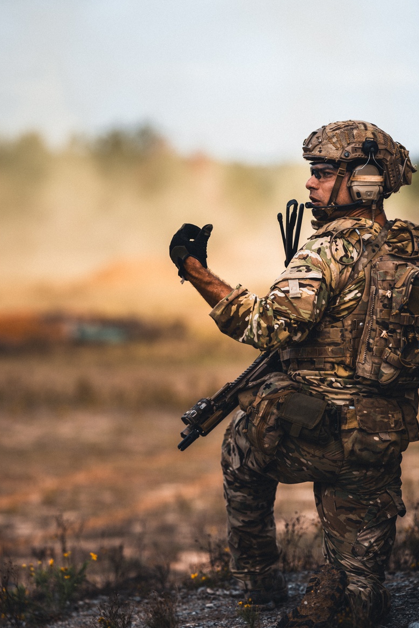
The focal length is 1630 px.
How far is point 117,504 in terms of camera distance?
22973mm

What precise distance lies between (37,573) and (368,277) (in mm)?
4510

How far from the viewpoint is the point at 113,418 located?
36.8 meters

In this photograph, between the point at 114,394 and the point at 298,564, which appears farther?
the point at 114,394

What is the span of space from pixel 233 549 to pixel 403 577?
1.52 metres

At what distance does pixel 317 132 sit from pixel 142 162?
123 feet

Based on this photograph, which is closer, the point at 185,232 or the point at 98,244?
the point at 185,232

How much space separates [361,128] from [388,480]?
1617mm

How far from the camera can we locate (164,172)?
44597 millimetres

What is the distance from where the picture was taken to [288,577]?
1047cm

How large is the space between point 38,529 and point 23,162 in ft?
84.1

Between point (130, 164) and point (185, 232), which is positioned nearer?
point (185, 232)

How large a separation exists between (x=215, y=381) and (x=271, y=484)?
32710 mm

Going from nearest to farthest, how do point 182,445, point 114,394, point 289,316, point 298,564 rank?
point 289,316 < point 182,445 < point 298,564 < point 114,394

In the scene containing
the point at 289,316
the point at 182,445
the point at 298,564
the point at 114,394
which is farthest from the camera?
the point at 114,394

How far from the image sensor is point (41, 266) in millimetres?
42783

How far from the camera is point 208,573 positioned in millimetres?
11402

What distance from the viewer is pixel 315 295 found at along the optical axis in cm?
686

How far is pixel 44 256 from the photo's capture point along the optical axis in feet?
141

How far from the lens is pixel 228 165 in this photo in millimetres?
43214

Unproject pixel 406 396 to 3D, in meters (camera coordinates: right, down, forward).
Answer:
(0.89, 0.37, 7.38)

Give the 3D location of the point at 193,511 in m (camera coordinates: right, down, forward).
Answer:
(-0.21, 2.60, 21.28)

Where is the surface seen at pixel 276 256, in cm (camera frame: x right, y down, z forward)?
(165, -141, 4000)
